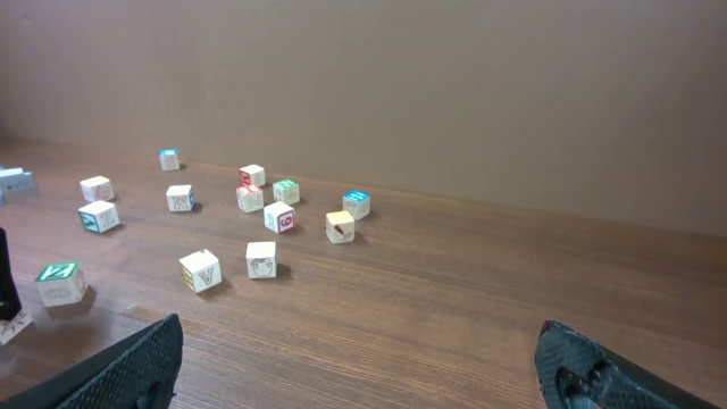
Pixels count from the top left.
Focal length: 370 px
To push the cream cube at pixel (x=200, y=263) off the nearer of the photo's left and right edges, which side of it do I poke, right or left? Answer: right
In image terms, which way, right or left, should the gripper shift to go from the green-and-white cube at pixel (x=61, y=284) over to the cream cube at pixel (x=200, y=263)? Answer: right
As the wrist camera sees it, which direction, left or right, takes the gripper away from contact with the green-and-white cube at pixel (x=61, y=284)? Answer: right
